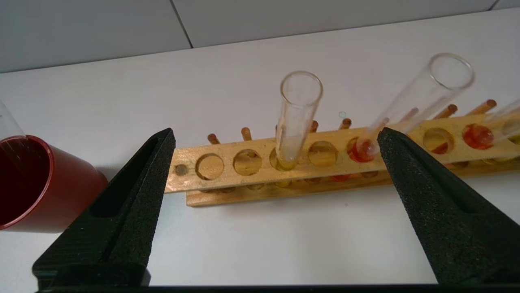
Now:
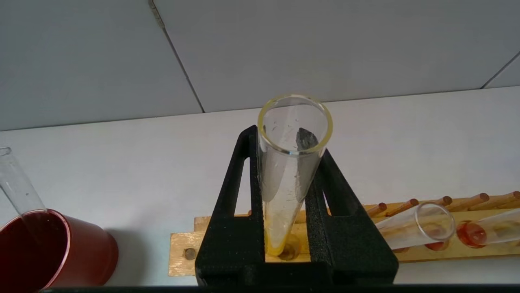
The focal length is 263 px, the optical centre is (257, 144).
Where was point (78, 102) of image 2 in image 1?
[54, 38]
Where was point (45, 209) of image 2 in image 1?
[24, 135]
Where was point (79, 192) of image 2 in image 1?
[65, 135]
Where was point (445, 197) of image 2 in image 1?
[450, 106]
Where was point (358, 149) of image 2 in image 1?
[356, 77]
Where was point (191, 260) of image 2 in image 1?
[181, 177]
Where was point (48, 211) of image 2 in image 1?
[28, 136]
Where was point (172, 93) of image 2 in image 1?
[156, 24]
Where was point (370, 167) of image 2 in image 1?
[369, 95]
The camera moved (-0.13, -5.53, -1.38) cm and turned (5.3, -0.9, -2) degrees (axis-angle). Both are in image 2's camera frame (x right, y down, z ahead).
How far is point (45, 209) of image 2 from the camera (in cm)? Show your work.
Same point in image 1: (24, 135)
Lens distortion: small
Corrected for the turn = (24, 135) rotated by (-5.3, 0.9, 2) degrees = (31, 151)
Parallax in y = 151 - 209 = -58 px
Pixels from centre = 151 - 144 = 7 px
Depth = (focal length × move down - pixels from centre × move ahead) / parallax = (263 × (-5.53) - 7 × (-1.38)) / (-58) = (-1454.39 - (-9.66)) / (-58) = -1444.73 / (-58) = 24.9 cm
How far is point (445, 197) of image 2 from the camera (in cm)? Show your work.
Same point in image 1: (450, 106)
Lens distortion: small
Corrected for the turn = (450, 106) rotated by (-5.3, 0.9, 2) degrees = (456, 137)
Parallax in y = 137 - 197 = -60 px
Pixels from centre = 137 - 144 = -7 px
Depth = (focal length × move down - pixels from centre × move ahead) / parallax = (263 × (-5.53) - (-7) × (-1.38)) / (-60) = (-1454.39 - 9.66) / (-60) = -1464.05 / (-60) = 24.4 cm
